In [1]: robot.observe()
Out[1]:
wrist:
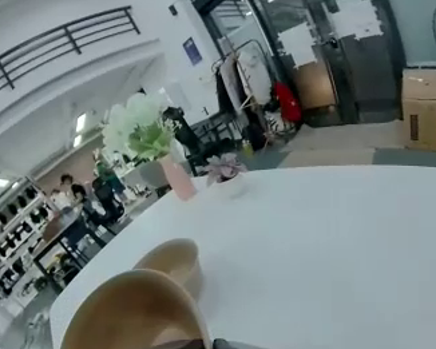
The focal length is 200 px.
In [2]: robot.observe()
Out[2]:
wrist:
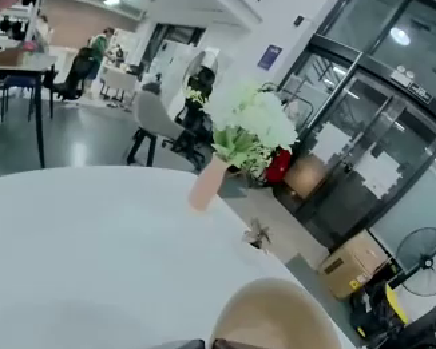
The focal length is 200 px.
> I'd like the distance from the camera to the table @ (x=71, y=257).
about 23 centimeters
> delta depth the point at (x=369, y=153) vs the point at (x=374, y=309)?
about 125 centimeters
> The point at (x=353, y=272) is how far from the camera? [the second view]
about 193 centimeters
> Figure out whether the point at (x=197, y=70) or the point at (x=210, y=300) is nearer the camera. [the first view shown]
the point at (x=210, y=300)
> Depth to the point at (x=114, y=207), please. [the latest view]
about 37 centimeters
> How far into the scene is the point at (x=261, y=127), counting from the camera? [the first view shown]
about 347 centimeters
